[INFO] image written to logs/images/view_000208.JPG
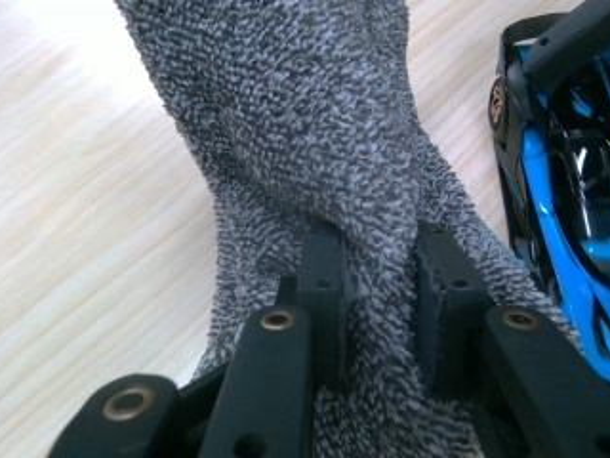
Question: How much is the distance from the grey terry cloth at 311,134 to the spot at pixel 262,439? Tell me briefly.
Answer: Straight line: 5.9 cm.

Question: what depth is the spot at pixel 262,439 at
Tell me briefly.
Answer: Close to 4.8 cm.

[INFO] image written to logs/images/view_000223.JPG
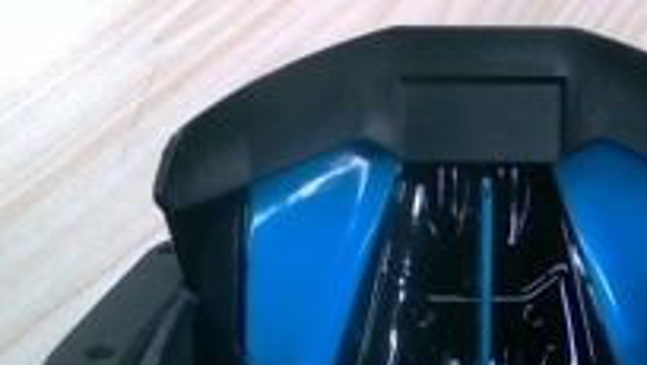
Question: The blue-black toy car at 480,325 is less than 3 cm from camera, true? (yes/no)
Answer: No.

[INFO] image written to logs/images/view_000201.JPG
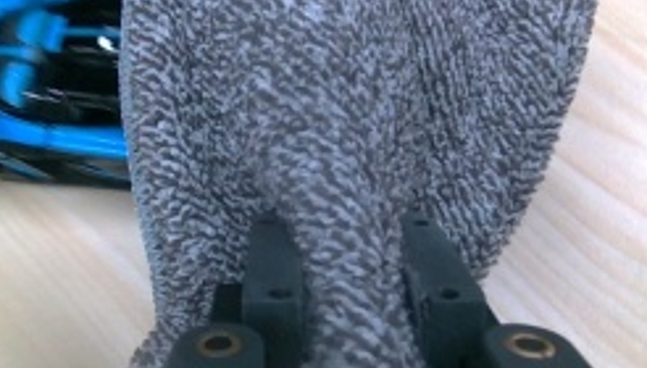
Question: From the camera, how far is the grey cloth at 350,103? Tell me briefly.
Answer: Its depth is about 11.0 cm.

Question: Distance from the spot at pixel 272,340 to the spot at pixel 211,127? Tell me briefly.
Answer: Approximately 5.1 cm.

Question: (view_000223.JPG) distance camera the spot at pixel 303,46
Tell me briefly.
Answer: 26.7 cm from the camera.

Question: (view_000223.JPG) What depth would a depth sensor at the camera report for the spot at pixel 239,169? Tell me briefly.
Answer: 7.3 cm from the camera.

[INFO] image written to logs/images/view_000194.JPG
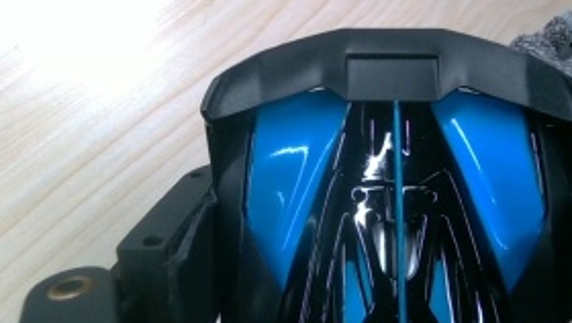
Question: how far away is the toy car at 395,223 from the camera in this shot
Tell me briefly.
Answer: It's about 7.4 cm away.

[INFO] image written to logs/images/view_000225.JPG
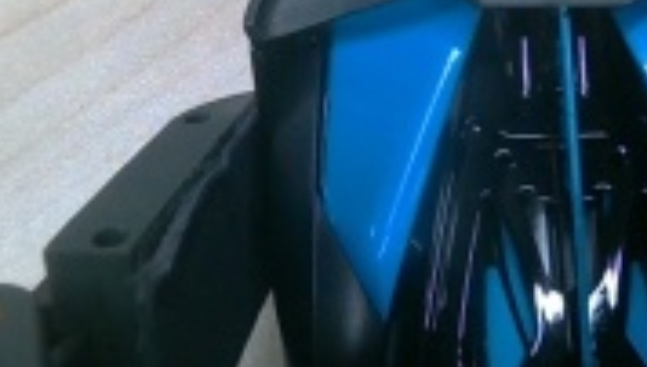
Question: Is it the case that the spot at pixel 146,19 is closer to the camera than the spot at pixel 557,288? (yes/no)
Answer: No.

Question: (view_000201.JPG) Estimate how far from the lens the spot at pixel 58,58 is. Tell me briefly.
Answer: 16.6 cm or so.

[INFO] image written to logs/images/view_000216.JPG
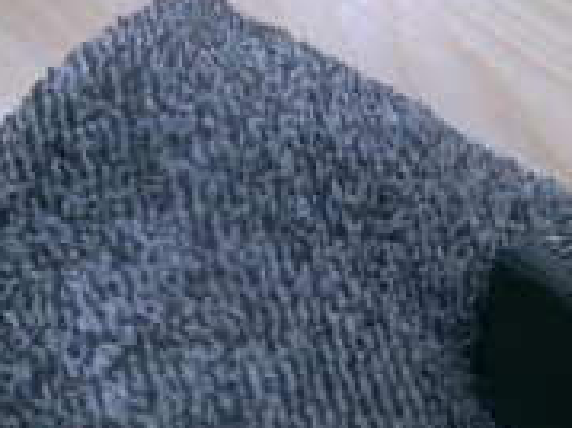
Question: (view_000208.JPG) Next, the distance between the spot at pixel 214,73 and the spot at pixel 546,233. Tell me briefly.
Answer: Around 11.7 cm.

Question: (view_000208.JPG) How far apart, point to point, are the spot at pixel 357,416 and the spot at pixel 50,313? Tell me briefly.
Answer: Roughly 13.7 cm in a straight line.

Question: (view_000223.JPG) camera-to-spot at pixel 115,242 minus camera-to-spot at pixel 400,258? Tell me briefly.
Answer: Estimated 14.9 cm.

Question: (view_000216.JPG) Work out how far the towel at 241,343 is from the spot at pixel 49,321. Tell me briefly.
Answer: approx 2.4 cm

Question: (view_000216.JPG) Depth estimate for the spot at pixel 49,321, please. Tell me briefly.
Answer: It's 8.4 cm away.

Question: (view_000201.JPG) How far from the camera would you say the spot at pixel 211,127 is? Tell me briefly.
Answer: About 11.1 cm from the camera.

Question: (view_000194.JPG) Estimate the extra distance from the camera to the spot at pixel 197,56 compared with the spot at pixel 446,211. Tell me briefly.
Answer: I'd say 15.4 cm.

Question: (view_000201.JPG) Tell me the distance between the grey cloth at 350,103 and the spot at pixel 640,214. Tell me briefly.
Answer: Looks like 12.2 cm.

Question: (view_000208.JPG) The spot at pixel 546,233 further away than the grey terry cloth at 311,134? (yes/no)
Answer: Yes.

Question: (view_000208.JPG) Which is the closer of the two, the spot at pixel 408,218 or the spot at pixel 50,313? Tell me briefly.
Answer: The nearer one is the spot at pixel 408,218.

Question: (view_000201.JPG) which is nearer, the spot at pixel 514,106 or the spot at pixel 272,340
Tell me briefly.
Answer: The spot at pixel 272,340 is closest.

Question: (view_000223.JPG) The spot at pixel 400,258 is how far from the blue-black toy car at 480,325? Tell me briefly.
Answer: The distance is about 1.1 cm.

